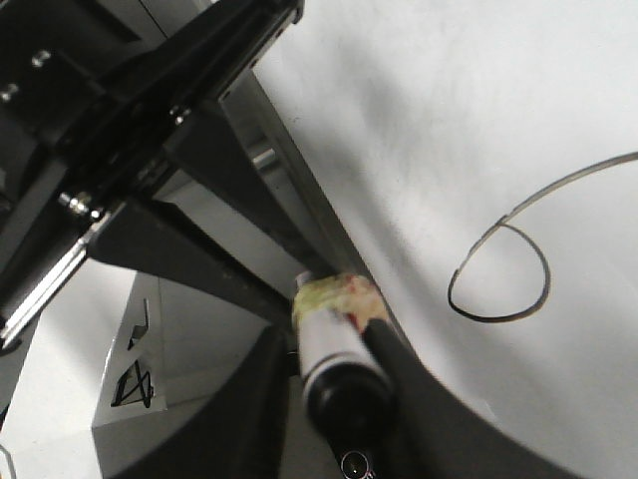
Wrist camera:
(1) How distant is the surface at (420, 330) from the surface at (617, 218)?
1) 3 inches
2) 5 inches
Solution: 2) 5 inches
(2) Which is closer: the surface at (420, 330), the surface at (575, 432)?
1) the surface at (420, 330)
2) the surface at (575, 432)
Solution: 2) the surface at (575, 432)
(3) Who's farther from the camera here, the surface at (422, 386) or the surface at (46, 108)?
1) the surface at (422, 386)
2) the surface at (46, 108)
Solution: 2) the surface at (46, 108)
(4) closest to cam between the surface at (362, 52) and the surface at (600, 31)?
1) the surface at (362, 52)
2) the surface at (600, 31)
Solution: 2) the surface at (600, 31)
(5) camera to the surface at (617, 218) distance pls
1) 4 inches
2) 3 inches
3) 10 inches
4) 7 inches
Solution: 4) 7 inches
